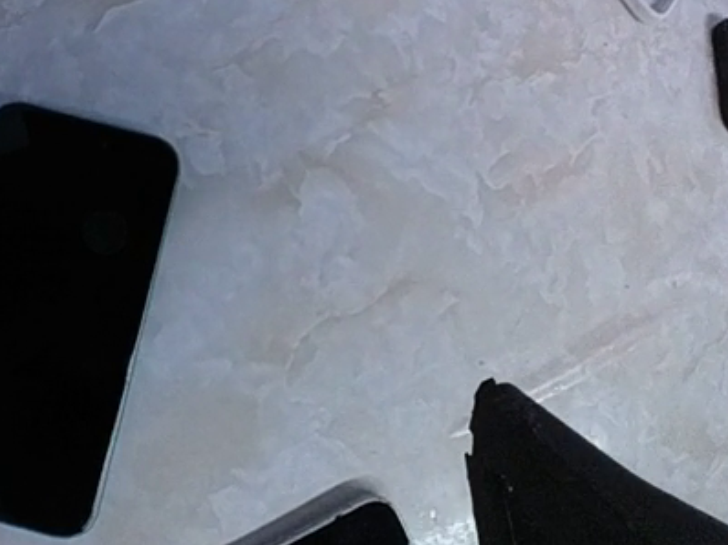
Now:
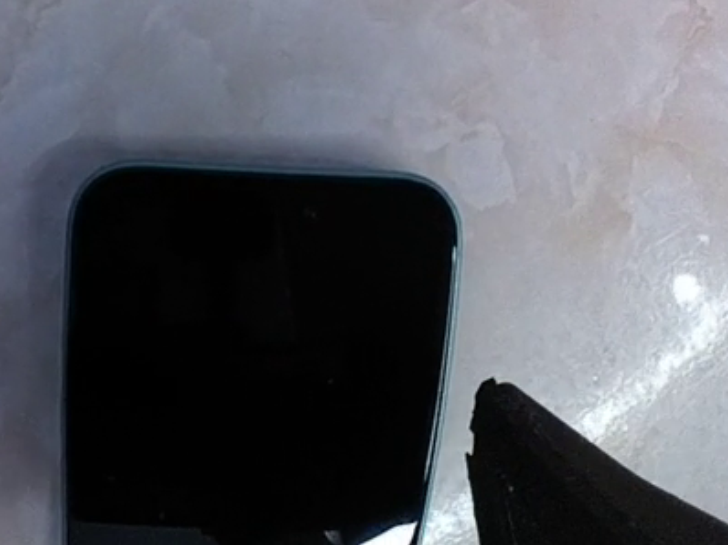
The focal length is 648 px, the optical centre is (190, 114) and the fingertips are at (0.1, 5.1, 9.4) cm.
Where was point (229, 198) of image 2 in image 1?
[67, 126]
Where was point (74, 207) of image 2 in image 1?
out of view
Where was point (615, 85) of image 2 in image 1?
[302, 128]
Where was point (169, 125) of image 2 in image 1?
[47, 94]
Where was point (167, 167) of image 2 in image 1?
[41, 107]
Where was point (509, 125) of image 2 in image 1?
[228, 134]
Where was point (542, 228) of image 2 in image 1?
[239, 192]
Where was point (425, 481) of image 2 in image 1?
[140, 319]
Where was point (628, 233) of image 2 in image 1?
[297, 211]
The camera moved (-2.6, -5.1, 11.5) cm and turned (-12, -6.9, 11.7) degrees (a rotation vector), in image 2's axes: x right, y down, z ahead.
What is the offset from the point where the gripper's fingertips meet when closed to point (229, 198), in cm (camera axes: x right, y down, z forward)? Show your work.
In image 1: (67, 126)
Lens distortion: small
With the camera's turn undone = (67, 126) rotated by (12, 6.9, -11.7) degrees = (136, 7)
Parallax in y = 7 - 198 = -191 px
Pixels from centre = 7 - 114 = -107 px
Depth = (focal length * move down - pixels from centre * move ahead) / parallax = (648 * (-5.1) - (-107) * 11.5) / (-191) = (-3304.8 - (-1230.5)) / (-191) = -2074.3 / (-191) = 10.9 cm
Right of the camera = (x - centre x) * depth / focal length = (229 - 190) * 10.9 / 648 = 0.7 cm
Down from the camera = (y - centre y) * depth / focal length = (198 - 114) * 10.9 / 648 = 1.4 cm
From the fingertips = (right, down, depth) - fingertips = (0.7, 1.4, 10.9) - (0.1, 5.1, 9.4) = (0.6, -3.7, 1.5) cm
Is that point where the fingertips would close? no
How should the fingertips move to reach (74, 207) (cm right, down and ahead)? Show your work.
In image 1: out of view, so can't triangulate
Depth: about 11.3 cm
Right of the camera = (x - centre x) * depth / focal length = (74 - 190) * 11.3 / 648 = -2.0 cm
Down from the camera = (y - centre y) * depth / focal length = (207 - 114) * 11.3 / 648 = 1.6 cm
From the fingertips = (right, down, depth) - fingertips = (-2.0, 1.6, 11.3) - (0.1, 5.1, 9.4) = (-2.1, -3.5, 1.9) cm
Is that point where the fingertips would close? no
